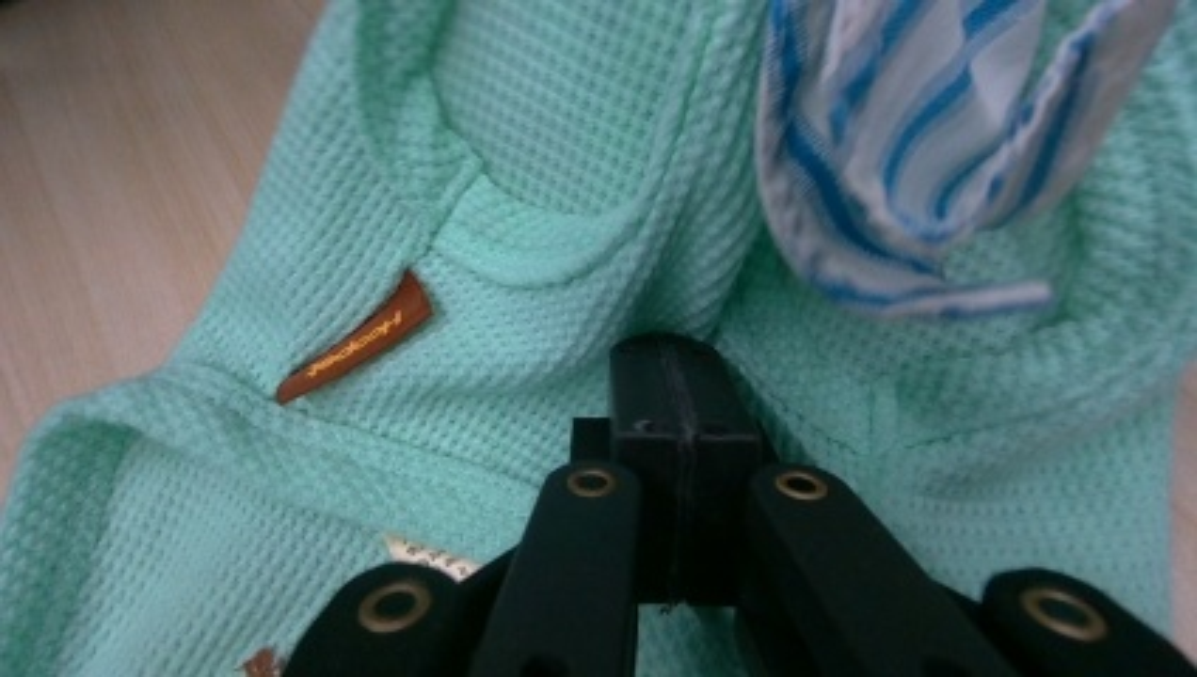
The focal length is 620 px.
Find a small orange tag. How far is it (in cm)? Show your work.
Pixel: (351, 339)
Endpoints: (305, 394), (426, 288)
Span in the image = sqrt((426 - 305)^2 + (394 - 288)^2) = 161 px
Physical span ≈ 3.3 cm
Distance from the camera = focal length * physical span / span in the image = 620 * 3.3 / 161 = 12.7 cm
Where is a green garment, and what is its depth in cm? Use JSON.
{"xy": [566, 170], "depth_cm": 12.3}
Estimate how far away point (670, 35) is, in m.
0.105
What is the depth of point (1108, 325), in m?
0.108
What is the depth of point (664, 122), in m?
0.108
